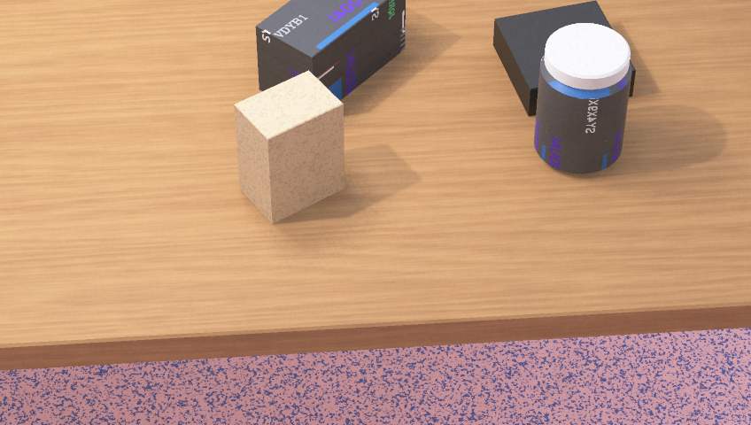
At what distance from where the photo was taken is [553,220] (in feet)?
4.95

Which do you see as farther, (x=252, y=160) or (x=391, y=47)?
(x=391, y=47)

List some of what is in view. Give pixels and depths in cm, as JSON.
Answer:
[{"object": "box", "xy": [290, 146], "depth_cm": 145.8}]

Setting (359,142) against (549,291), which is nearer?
(549,291)

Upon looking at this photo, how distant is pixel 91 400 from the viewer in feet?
7.08

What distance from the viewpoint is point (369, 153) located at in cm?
156.0

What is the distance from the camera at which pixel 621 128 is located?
1.52m

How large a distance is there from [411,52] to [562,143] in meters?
0.20

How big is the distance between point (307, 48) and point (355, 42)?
0.175ft

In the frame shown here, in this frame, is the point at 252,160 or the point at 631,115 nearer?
the point at 252,160

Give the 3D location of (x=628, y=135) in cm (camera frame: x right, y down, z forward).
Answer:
(20.9, -6.3, 157.5)

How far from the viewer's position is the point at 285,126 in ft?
4.75

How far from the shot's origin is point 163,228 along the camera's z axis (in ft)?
4.92

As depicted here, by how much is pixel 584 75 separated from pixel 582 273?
0.15 metres

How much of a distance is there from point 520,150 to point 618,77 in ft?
0.40

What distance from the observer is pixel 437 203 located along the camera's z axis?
59.86 inches

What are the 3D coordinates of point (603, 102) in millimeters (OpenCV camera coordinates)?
(177, -86, 1482)

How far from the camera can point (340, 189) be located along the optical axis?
152.9cm
